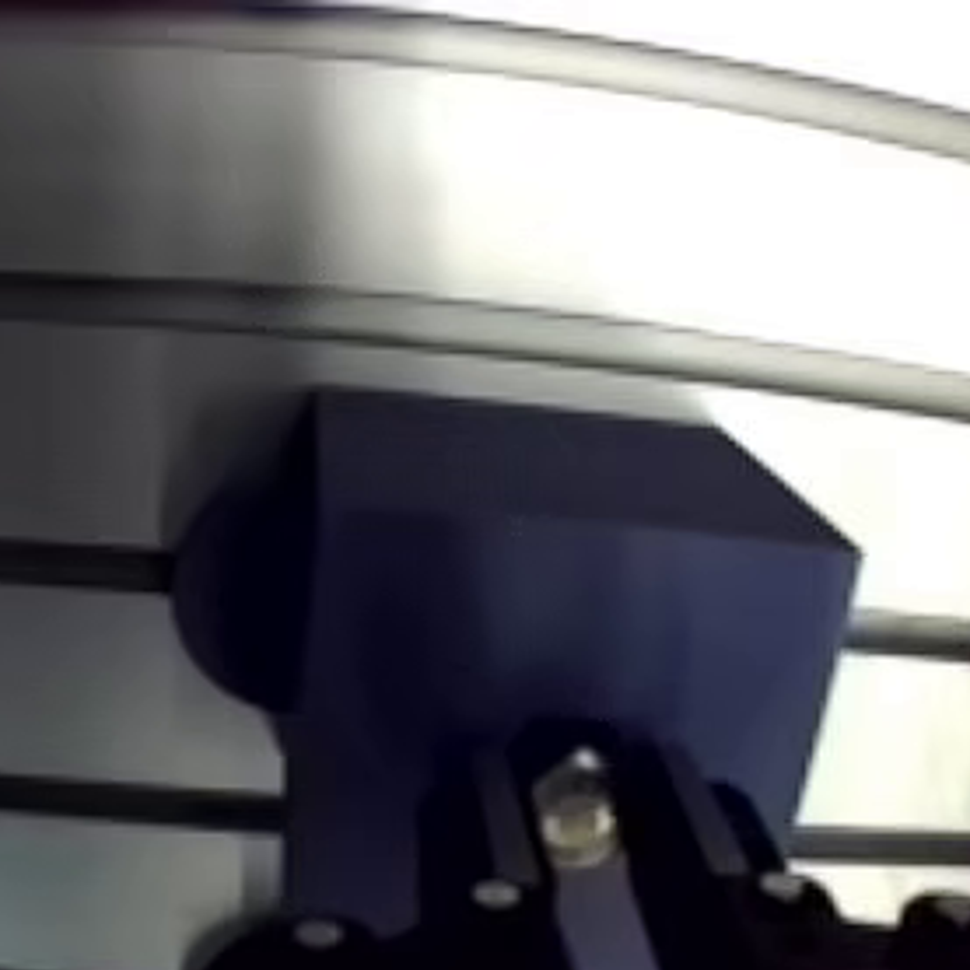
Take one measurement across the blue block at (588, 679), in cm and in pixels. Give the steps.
Physical size ≈ 7.5 cm
Opposite edges: (302, 654), (822, 701)
Size in pixels = √((822 − 302)² + (701 − 654)²) = 522 px
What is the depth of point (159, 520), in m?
0.242
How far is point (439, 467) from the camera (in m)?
0.193
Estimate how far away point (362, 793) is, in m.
0.189
